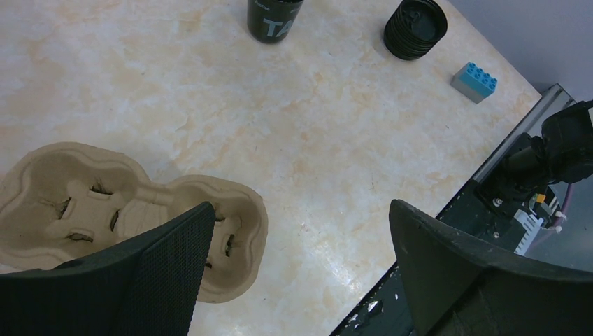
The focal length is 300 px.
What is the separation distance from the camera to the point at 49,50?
0.37m

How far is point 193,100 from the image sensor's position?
0.40 meters

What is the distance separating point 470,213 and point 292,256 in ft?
0.95

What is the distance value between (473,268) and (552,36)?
2.580 feet

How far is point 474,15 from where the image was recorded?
691mm

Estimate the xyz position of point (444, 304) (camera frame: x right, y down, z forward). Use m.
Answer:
(0.044, 0.042, 0.092)

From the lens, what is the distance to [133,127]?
36.5cm

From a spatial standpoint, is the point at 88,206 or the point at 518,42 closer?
the point at 88,206

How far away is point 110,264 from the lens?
2.85 inches

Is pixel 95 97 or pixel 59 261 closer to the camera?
pixel 59 261

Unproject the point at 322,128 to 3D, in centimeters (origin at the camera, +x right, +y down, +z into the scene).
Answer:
(3.1, -5.8, 44.4)

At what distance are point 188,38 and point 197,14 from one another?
5.0 cm

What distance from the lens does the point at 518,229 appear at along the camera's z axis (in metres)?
0.47

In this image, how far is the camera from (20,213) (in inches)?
9.36

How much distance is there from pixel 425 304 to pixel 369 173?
1.114 feet

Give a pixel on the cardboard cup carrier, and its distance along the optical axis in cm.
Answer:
(105, 203), 28.8 cm

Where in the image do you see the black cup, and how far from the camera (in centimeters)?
[275,17], 41.5 centimeters

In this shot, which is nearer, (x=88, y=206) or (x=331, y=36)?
(x=88, y=206)

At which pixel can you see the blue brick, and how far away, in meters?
(474, 80), 0.535 meters

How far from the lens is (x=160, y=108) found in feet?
1.26
